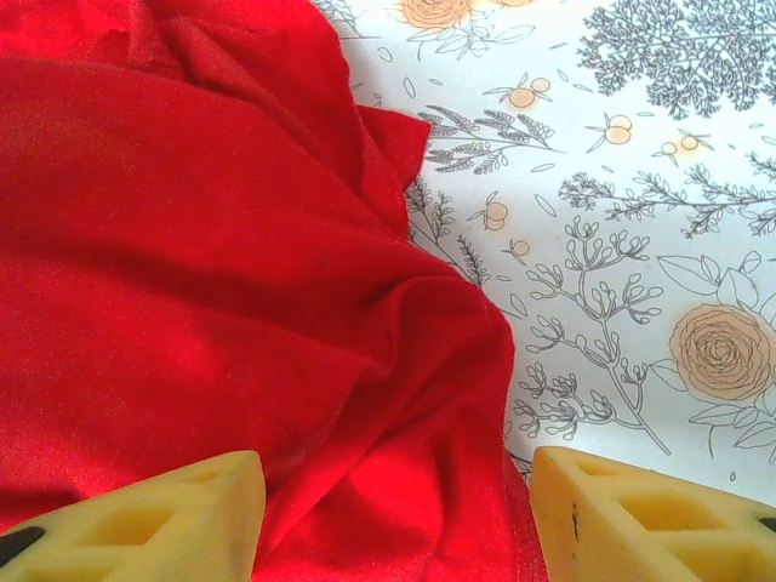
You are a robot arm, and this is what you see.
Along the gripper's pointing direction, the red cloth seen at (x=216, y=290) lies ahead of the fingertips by 3.1in.
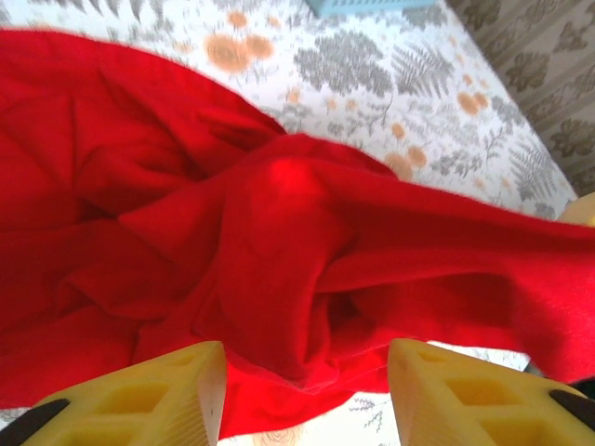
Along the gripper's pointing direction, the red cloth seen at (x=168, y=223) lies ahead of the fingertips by 4.4in.
